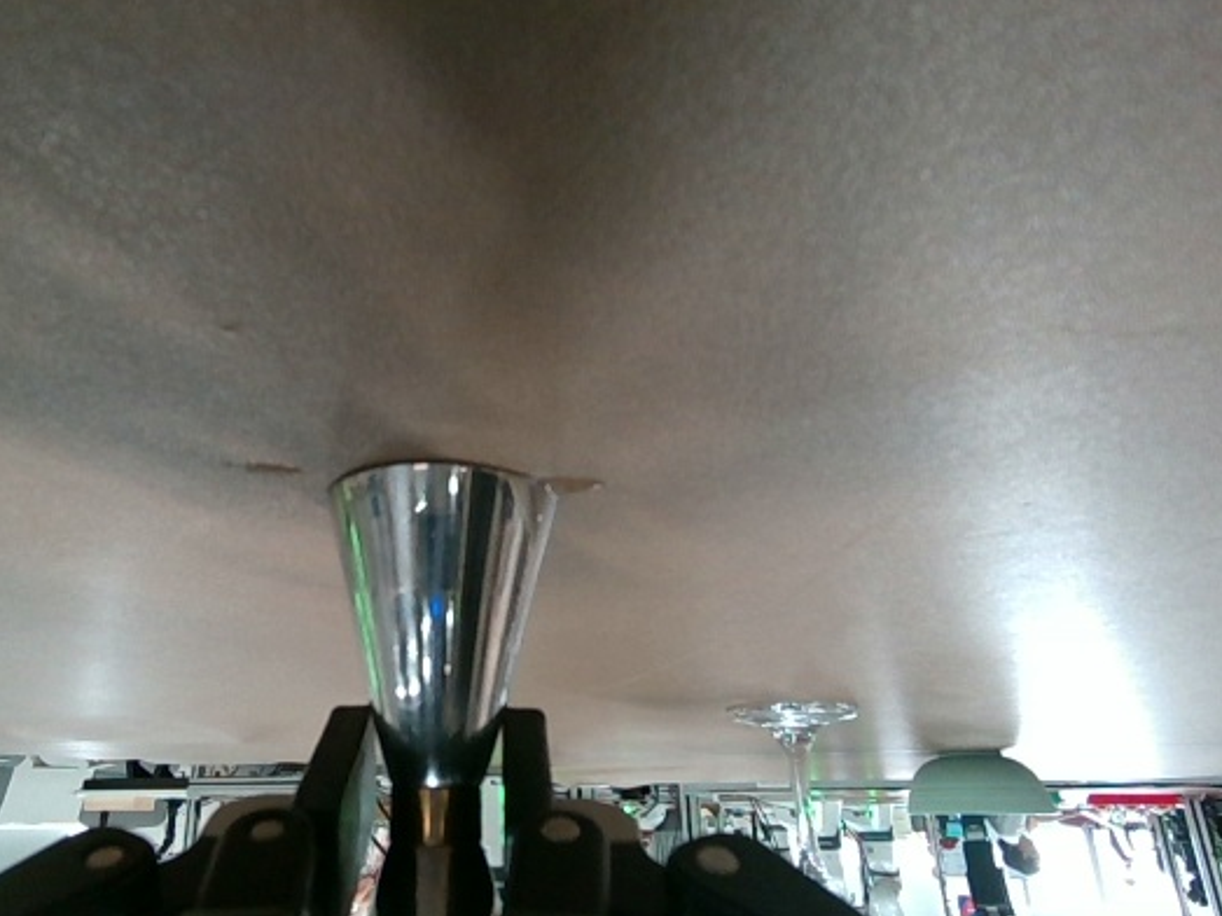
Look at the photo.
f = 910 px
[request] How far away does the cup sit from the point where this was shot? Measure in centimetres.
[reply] 14.3
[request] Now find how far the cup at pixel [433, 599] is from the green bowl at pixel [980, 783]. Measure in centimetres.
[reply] 91.3
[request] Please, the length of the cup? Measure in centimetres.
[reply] 4.4
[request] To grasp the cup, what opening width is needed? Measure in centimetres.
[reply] 3.0
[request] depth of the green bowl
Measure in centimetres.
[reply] 86.2
